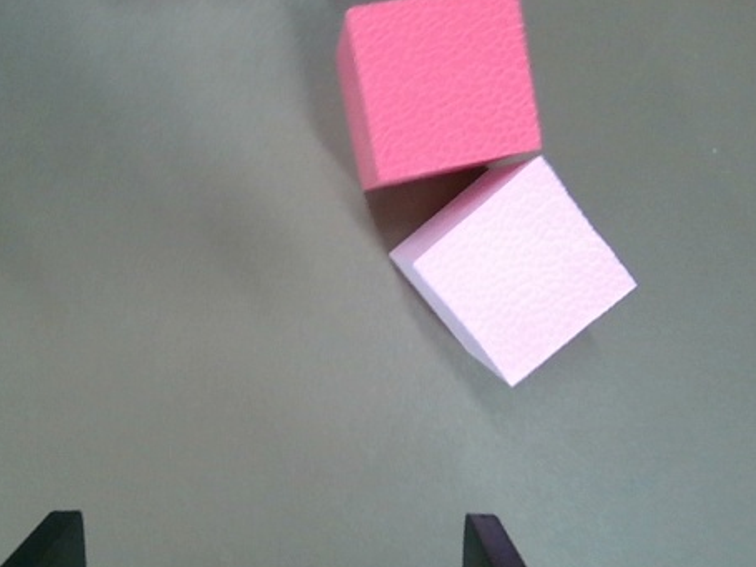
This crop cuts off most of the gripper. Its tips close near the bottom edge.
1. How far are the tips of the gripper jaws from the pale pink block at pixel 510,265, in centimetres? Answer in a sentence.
From the end effector fingertips to the pale pink block at pixel 510,265 it is 13.1 centimetres.
